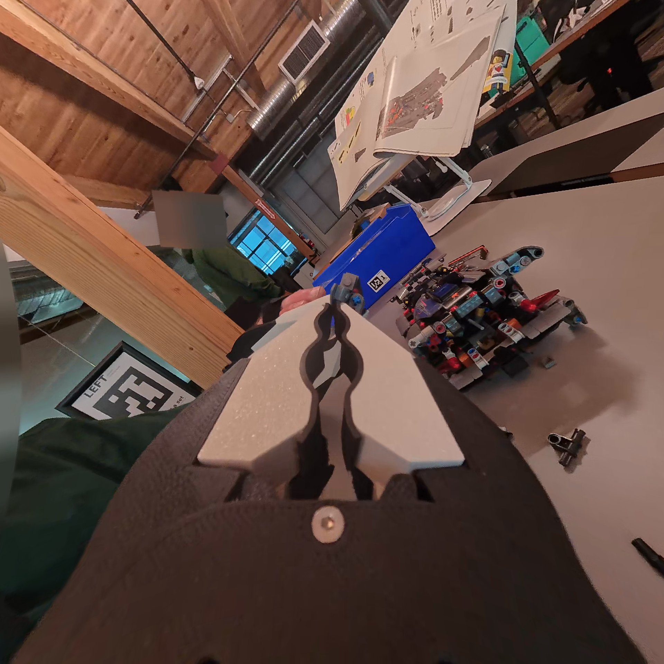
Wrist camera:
Input: What margin of depth does the stand at (454, 201) have over the blue bin at (388, 258)?
Output: 3.7 in.
Input: Of the point at (399, 302) and the point at (467, 376), which has the smaller depth?
Output: The point at (467, 376), it seems.
Input: Compared with the point at (222, 371), is the point at (648, 14) farther from the camera? Answer yes or no.
Output: yes
Input: What depth would a depth sensor at the camera report for the point at (571, 536)?
Output: Roughly 5.6 in.
Input: Looking at this photo, would you say the point at (571, 39) is nearer to the camera than the point at (232, 37)? Answer yes or no.
Output: yes
Input: Give the 3D distance separating the stand at (454, 201) and the blue bin at (388, 258).
Output: Just about 10.2 in.
Input: how far is the point at (648, 14) from the point at (222, 371) in real life
Output: About 89.8 in apart.
